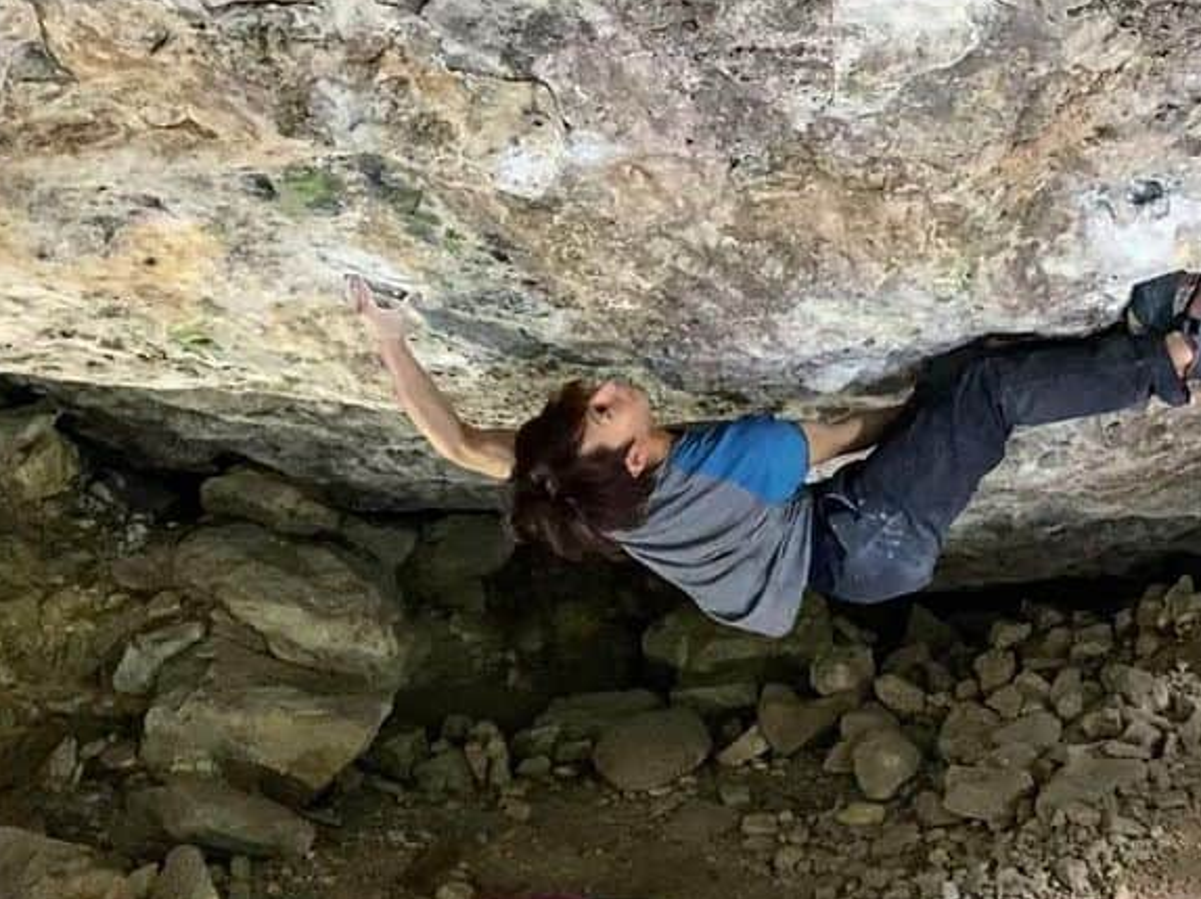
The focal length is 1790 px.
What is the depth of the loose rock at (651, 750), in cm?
473.4
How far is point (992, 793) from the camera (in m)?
4.332
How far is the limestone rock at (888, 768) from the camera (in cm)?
454.3
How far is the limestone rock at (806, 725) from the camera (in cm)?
485.5
